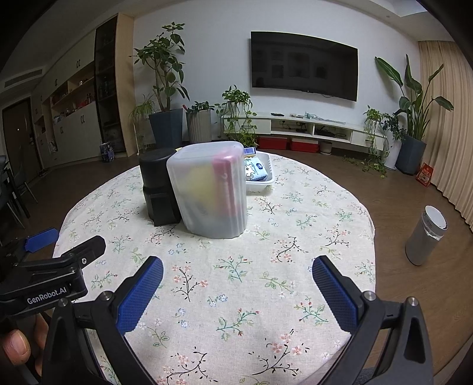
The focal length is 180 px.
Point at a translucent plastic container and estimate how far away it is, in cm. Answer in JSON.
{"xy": [206, 173], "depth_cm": 22.0}
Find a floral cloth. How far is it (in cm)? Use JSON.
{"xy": [237, 310], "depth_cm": 17.5}
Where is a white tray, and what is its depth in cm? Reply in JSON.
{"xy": [252, 186], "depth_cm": 36.4}
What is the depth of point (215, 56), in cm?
161.3
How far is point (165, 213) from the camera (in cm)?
28.7
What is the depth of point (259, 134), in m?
1.90
